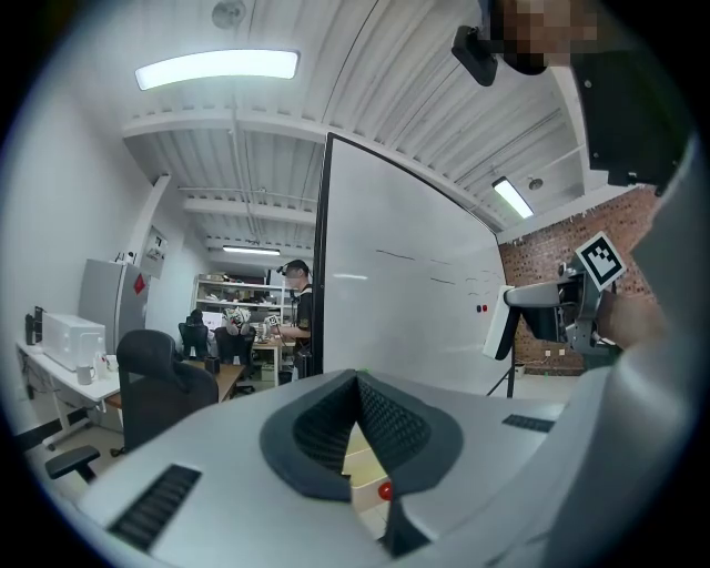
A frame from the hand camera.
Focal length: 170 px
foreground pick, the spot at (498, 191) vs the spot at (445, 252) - the spot at (445, 252)
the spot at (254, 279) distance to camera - 422 cm
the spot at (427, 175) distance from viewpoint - 184 cm
